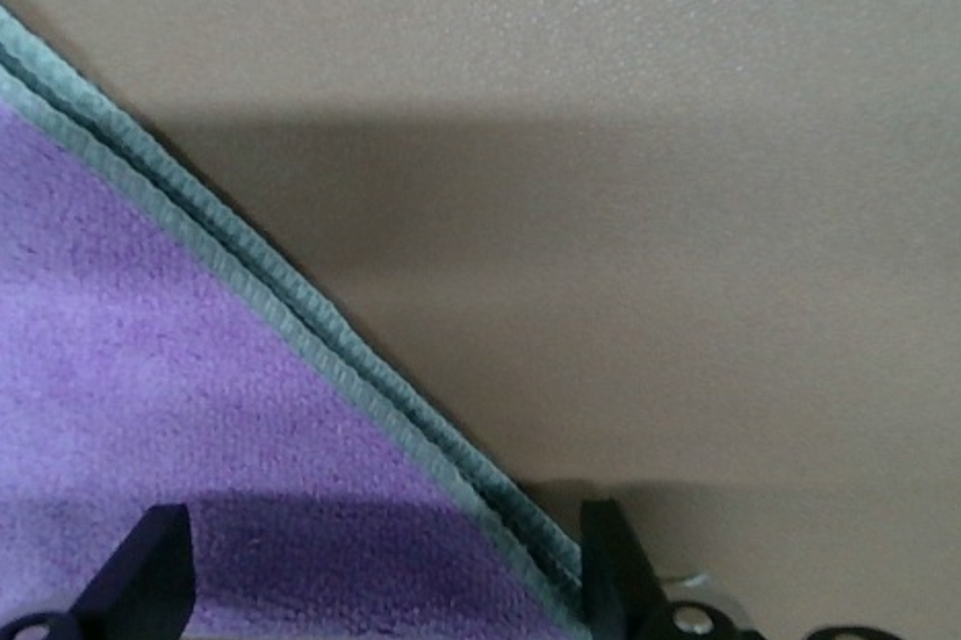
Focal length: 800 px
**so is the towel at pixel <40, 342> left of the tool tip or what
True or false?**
True

